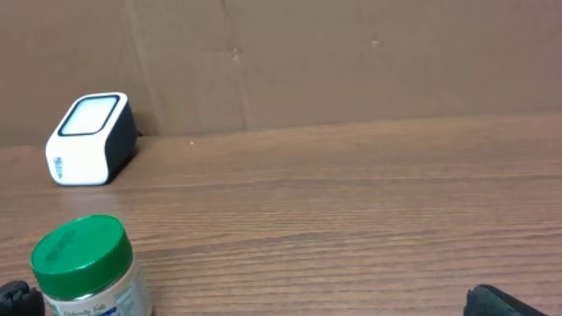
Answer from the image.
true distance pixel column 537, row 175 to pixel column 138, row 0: 54.3 cm
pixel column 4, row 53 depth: 66.6 cm
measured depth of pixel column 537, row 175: 44.7 cm
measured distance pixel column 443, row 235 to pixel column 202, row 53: 40.8 cm
